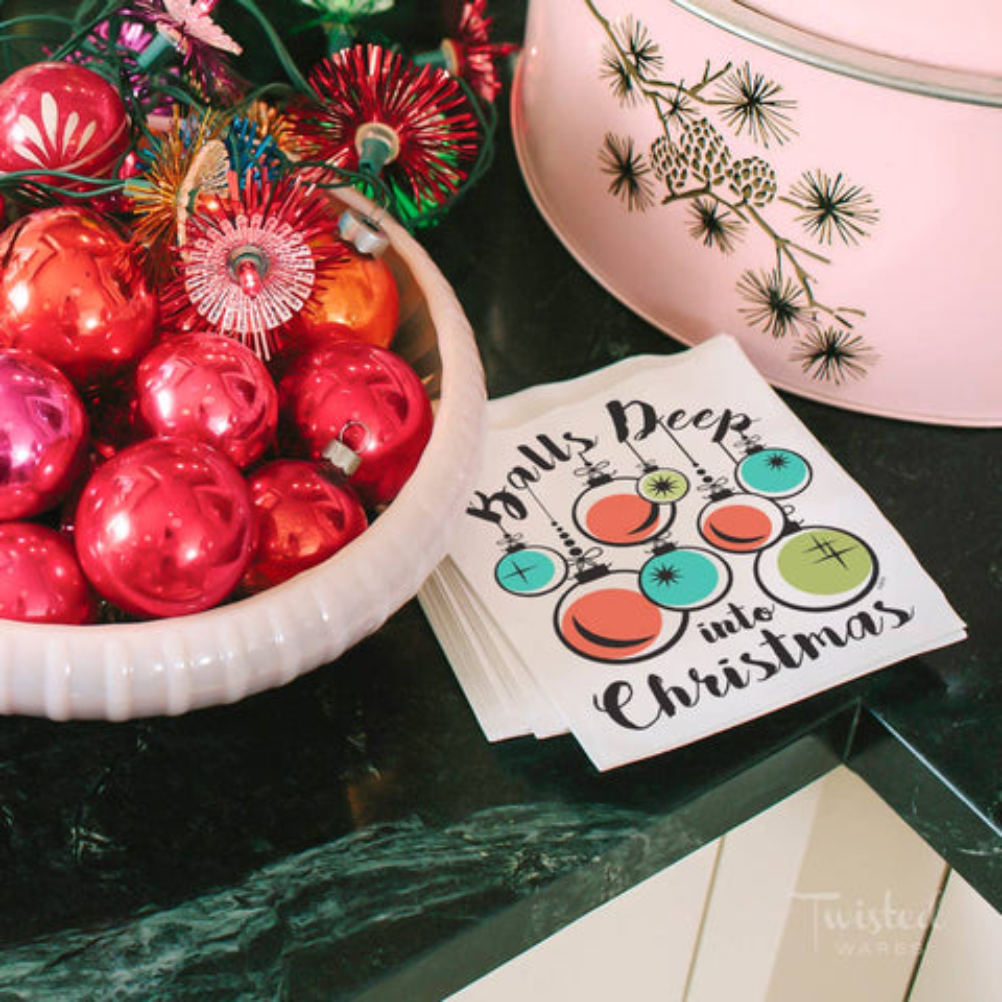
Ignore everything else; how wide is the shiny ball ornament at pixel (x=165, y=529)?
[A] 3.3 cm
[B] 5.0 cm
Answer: [B]
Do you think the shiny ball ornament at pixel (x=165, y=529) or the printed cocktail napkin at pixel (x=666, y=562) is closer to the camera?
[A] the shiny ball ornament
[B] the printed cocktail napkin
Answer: [A]
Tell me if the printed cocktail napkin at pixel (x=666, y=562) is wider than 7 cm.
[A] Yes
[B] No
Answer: [A]
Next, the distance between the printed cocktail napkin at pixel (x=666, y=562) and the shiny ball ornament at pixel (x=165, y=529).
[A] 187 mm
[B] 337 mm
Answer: [A]
